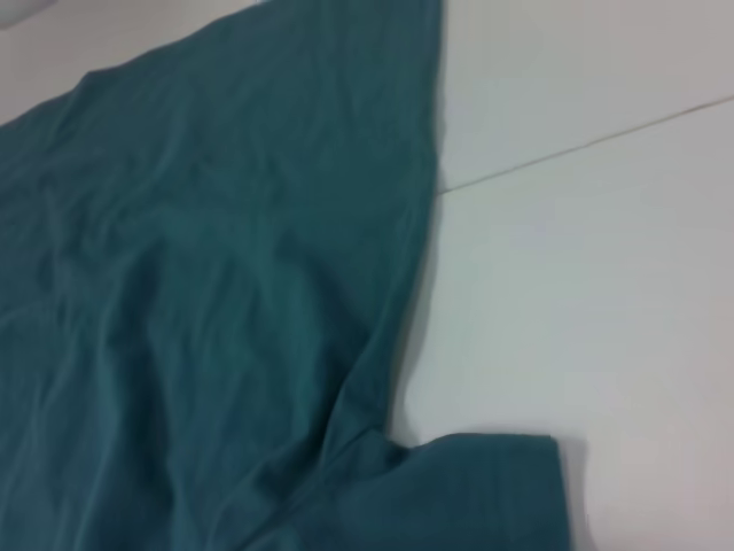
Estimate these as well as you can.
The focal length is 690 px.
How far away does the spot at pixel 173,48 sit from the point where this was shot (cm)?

62.3 centimetres or so.

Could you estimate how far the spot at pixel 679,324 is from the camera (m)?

About 0.249 metres from the camera.

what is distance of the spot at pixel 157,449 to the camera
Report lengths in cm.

I'd estimate 32.1 centimetres.

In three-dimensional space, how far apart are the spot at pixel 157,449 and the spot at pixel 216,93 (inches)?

Around 12.1 inches, point to point.

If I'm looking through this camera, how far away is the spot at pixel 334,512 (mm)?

259 millimetres or so.

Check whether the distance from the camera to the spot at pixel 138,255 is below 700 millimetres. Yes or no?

Yes.

